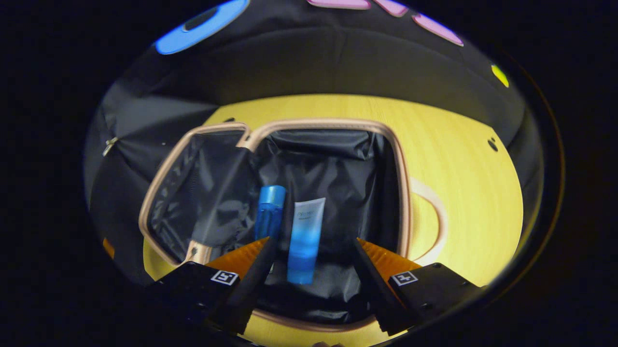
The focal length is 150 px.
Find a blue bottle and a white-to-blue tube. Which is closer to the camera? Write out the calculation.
Blue bottle: at (268, 212), depth ≈ 20.8 cm
White-to-blue tube: at (304, 241), depth ≈ 17.8 cm
Depths: 17.8 < 20.8
Closer: white-to-blue tube
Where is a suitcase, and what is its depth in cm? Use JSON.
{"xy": [333, 127], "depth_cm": 22.7}
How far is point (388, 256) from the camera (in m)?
0.095
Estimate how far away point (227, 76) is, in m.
0.295
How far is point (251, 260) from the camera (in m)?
0.094
